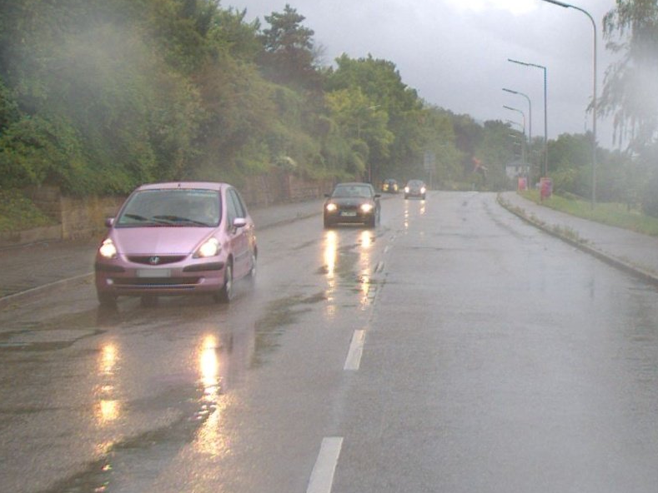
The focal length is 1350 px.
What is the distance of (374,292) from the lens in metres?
18.8

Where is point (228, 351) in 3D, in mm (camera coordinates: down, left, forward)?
(1299, 1286, 17752)

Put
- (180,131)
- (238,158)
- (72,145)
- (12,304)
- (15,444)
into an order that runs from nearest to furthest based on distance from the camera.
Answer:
(15,444) < (12,304) < (72,145) < (180,131) < (238,158)

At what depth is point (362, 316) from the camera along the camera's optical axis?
15893 millimetres

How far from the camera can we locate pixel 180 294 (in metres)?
17.6

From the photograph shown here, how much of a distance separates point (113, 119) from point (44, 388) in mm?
23653

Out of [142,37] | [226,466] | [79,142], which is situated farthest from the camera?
[142,37]

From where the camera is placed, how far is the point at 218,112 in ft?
149

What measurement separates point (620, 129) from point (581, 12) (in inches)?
794

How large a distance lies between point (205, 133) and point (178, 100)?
11.9 feet

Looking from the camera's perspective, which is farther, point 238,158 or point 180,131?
point 238,158

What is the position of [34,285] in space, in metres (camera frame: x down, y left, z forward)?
(0.51, 4.16, 19.71)

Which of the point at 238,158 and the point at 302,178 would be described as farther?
the point at 302,178

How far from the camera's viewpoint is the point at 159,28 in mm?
47277

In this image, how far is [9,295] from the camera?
17.7 m

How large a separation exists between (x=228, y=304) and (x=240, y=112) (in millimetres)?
30036

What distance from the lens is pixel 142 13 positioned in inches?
1844

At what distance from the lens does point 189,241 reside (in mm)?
17876

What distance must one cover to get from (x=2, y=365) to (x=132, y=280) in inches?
227

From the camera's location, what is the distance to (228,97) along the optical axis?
151 feet

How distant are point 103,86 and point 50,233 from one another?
4.26m

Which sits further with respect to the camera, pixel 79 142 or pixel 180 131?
pixel 180 131

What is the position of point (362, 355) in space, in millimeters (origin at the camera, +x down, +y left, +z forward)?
(928, -304, 12174)
